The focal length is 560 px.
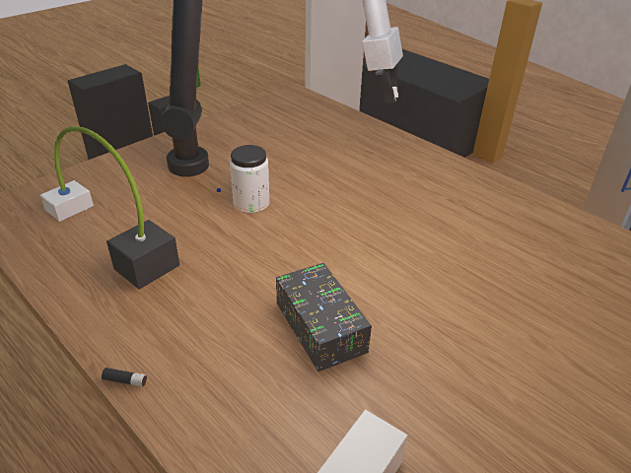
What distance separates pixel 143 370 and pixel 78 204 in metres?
0.475

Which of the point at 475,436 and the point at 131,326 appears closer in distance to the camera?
the point at 475,436

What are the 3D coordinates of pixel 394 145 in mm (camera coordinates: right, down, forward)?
(207, -237, 1455)

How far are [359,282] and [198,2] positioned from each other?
2.066 ft

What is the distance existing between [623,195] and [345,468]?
179.4 cm

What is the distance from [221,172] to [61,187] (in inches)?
13.78

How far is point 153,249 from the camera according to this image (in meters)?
0.996

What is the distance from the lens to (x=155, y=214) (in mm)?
1197

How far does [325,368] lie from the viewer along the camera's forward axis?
88.0 centimetres

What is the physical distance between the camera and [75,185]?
1201 mm

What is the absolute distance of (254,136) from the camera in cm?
147.8

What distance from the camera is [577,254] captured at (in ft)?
3.670

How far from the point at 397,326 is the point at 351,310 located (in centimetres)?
11.0

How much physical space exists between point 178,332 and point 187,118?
0.512 metres

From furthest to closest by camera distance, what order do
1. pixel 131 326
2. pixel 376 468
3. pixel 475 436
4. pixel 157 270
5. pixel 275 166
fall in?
1. pixel 275 166
2. pixel 157 270
3. pixel 131 326
4. pixel 475 436
5. pixel 376 468

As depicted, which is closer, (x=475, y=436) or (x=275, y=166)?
(x=475, y=436)

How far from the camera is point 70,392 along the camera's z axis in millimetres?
1756

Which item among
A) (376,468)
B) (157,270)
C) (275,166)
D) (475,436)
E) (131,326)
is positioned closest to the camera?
(376,468)

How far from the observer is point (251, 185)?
1157 mm

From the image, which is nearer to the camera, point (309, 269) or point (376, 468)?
point (376, 468)

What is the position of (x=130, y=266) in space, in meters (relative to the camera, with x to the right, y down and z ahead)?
(-0.326, 0.053, 0.987)

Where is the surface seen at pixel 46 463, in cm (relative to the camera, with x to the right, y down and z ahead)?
(-75.4, 63.8, 157.0)

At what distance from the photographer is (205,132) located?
1.489 metres
